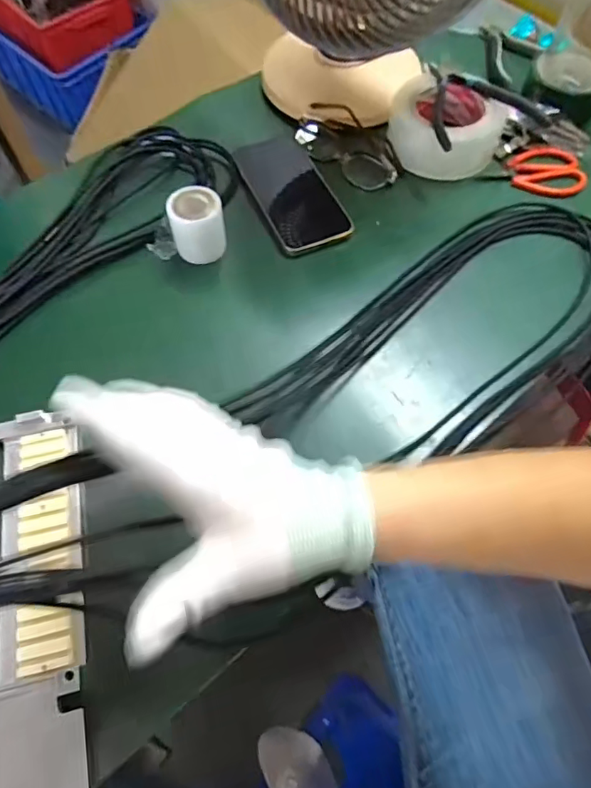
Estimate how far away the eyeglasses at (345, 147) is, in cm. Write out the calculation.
Edge pixels: (304, 118), (397, 179)
Physical span: about 12.2 cm
Apparent span = sqrt((397 - 304)^2 + (179 - 118)^2) = 111 px
Focal length: about 510 px
Depth = focal length * physical span / apparent span = 510 * 12.2 / 111 = 56.1 cm
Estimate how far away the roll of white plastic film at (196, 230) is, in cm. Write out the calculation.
Edge pixels: (196, 185), (196, 265)
Physical span: about 7.7 cm
Apparent span = 265 - 185 = 80 px
Depth = focal length * physical span / apparent span = 510 * 7.7 / 80 = 49.1 cm
